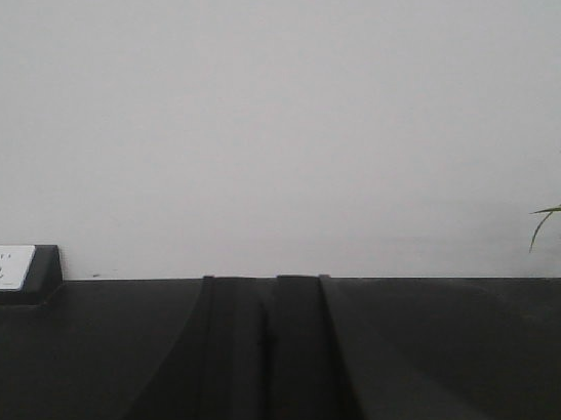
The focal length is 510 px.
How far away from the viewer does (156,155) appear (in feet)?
2.814

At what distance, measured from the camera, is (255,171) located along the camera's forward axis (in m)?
0.877

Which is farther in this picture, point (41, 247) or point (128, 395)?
point (41, 247)

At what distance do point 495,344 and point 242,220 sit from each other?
439 mm

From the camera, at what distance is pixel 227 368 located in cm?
9.1

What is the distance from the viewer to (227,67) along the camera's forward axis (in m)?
0.817

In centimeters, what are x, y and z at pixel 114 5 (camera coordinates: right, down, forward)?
(-26.1, -32.2, 77.7)

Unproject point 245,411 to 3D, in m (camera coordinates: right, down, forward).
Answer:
(-0.005, 0.031, 0.082)

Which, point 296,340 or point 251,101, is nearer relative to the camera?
point 296,340

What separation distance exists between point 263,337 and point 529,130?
0.907m

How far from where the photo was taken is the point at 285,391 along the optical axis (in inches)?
3.42

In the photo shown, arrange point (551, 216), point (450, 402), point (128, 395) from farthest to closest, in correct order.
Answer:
point (551, 216), point (128, 395), point (450, 402)

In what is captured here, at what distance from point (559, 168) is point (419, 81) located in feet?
0.989

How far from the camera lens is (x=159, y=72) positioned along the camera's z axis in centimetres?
81.3

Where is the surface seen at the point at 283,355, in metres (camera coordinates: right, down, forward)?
(0.001, 0.027, 0.095)

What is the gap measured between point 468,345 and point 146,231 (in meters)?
0.550

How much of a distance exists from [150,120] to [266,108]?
195 mm

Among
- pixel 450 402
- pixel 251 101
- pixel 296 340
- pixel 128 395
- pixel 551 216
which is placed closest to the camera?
pixel 450 402

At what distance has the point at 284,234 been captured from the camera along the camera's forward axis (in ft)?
3.018

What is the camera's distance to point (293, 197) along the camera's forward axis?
0.897m

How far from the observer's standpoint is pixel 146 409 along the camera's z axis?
0.079 meters

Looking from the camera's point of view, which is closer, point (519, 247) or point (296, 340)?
point (296, 340)

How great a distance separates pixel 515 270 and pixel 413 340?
0.338 m
